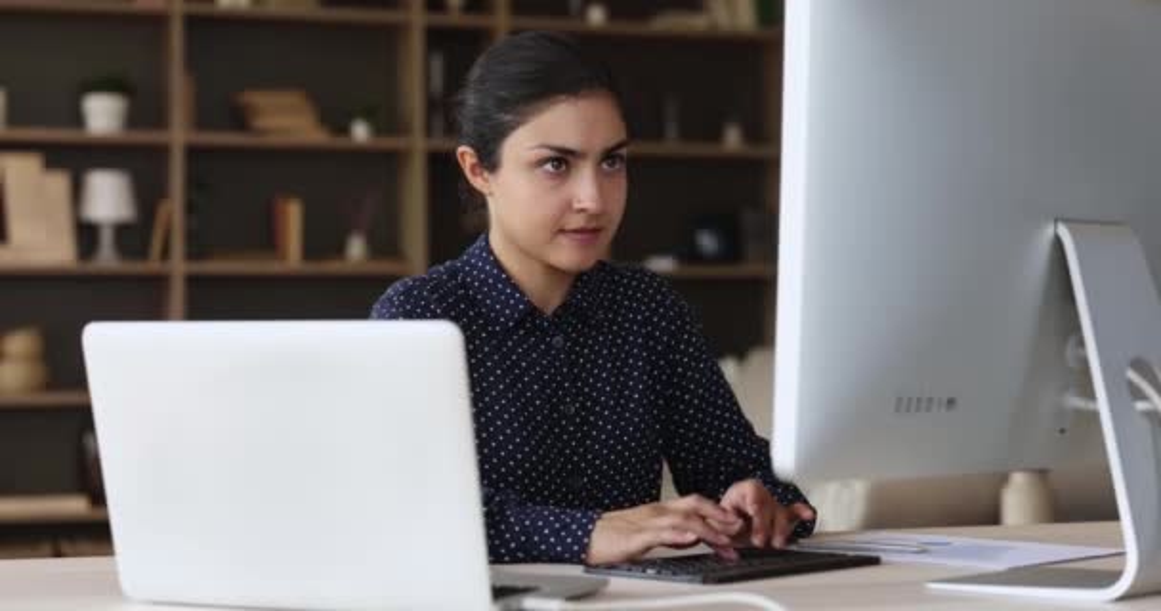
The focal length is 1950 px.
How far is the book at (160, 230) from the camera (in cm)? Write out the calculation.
Endpoints: (165, 198), (156, 262)
Actual span: about 18.6 cm
Apparent span = sqrt((165 - 156)^2 + (262 - 198)^2) = 65 px
Depth = focal length * actual span / apparent span = 1950 * 18.6 / 65 = 558.0 cm
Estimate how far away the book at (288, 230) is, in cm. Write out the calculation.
Endpoints: (288, 195), (288, 263)
Actual span: about 19.9 cm
Apparent span = 263 - 195 = 68 px
Depth = focal length * actual span / apparent span = 1950 * 19.9 / 68 = 570.7 cm
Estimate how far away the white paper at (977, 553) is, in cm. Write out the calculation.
Endpoints: (792, 547), (1121, 553)
Actual span: about 33.4 cm
Apparent span = sqrt((1121 - 792)^2 + (553 - 547)^2) = 329 px
Depth = focal length * actual span / apparent span = 1950 * 33.4 / 329 = 198.0 cm
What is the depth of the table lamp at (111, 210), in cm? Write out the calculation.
Endpoints: (107, 167), (107, 264)
Actual span: about 27.3 cm
Apparent span = 264 - 167 = 97 px
Depth = focal length * actual span / apparent span = 1950 * 27.3 / 97 = 548.8 cm
